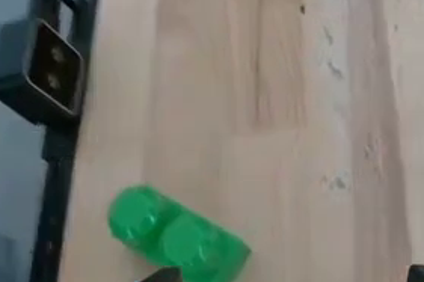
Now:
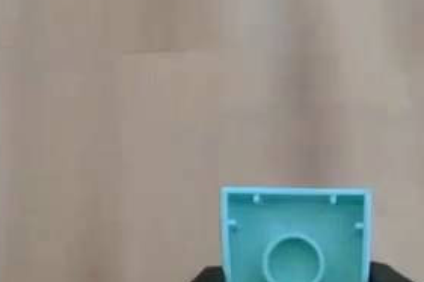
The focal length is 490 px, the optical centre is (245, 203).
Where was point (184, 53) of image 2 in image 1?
[274, 130]
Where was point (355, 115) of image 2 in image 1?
out of view
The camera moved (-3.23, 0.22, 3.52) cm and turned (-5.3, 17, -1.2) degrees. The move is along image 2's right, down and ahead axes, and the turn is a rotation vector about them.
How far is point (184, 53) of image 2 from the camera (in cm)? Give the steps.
In image 1: (274, 130)
Lens distortion: small
Corrected for the turn = (274, 130) rotated by (5.3, -17, 1.2) degrees = (128, 79)
Parallax in x = 128 − 184 = -56 px
Pixels from centre = 128 − 245 = -117 px
Depth = (focal length × move right − pixels from centre × move ahead) ÷ parallax = (490 × (-3.23) − (-117) × 3.52) ÷ (-56) = (-1582.7 − (-411.84)) ÷ (-56) = -1170.86 ÷ (-56) = 20.9 cm
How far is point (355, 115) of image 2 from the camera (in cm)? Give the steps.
In image 1: out of view, so can't triangulate
Depth ≈ 20.7 cm
